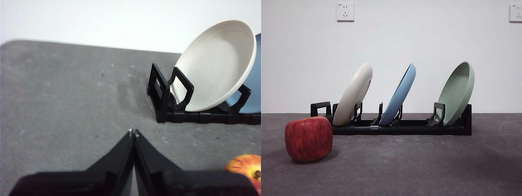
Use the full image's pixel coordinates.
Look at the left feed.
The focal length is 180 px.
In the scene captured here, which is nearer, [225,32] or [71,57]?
[225,32]

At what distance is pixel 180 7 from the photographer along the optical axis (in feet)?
2.345

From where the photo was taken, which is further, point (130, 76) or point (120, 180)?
point (130, 76)

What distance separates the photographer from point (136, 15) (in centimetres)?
71.2

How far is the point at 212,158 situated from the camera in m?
0.297

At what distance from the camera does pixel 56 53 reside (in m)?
0.608

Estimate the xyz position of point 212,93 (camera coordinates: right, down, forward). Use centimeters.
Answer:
(15.4, -1.0, 36.3)

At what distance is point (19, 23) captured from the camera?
67.9 centimetres

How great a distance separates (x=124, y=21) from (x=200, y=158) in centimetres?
59.7

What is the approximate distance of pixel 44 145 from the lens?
0.900 feet

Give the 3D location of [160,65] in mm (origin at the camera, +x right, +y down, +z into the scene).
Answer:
(94, -113, 639)

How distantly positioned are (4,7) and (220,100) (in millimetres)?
761

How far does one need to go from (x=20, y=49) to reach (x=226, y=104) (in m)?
0.621

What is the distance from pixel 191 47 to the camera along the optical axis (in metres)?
0.460

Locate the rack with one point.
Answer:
(170,98)

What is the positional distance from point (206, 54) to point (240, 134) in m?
0.187

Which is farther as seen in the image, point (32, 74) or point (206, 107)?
point (32, 74)

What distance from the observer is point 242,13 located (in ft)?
2.444
